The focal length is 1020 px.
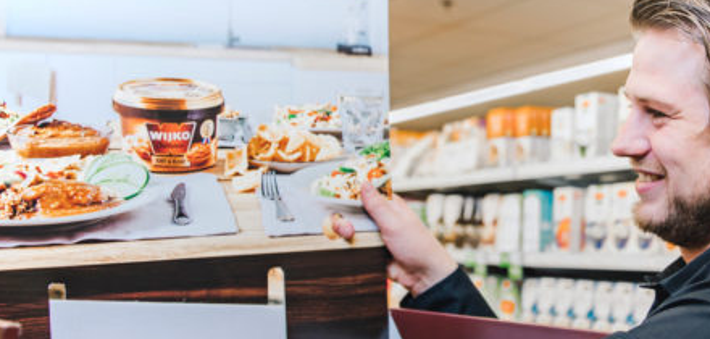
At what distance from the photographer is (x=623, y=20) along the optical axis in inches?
282

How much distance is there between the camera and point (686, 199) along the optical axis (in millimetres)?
1137

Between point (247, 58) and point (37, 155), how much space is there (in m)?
0.28

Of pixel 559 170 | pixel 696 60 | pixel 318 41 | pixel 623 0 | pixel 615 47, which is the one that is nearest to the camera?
pixel 696 60

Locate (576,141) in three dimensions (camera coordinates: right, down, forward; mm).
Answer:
(832, -106, 3782)

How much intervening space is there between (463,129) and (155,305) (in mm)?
3386

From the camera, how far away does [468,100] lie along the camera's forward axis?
4.35 metres

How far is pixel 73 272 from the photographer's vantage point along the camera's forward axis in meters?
1.17

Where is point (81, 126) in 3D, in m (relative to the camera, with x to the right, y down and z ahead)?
(-0.31, -0.05, 1.20)

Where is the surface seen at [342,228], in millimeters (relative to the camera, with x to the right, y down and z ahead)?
(-15, 77, 1343)

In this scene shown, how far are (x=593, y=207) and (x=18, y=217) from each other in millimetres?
2852

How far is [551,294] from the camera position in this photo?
12.9 ft

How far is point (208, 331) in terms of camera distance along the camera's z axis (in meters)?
1.26

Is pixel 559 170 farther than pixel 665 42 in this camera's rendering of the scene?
Yes

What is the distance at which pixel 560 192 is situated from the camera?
3.87 meters

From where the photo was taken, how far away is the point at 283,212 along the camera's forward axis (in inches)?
51.1

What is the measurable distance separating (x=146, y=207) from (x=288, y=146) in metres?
0.19

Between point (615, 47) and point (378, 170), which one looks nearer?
point (378, 170)

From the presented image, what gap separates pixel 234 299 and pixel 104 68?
1.03ft

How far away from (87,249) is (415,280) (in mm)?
514

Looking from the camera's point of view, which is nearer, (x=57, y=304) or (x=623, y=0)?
(x=57, y=304)

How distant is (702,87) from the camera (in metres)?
1.12

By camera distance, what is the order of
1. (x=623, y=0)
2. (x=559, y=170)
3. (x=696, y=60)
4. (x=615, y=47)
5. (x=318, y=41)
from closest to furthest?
(x=696, y=60)
(x=318, y=41)
(x=559, y=170)
(x=623, y=0)
(x=615, y=47)
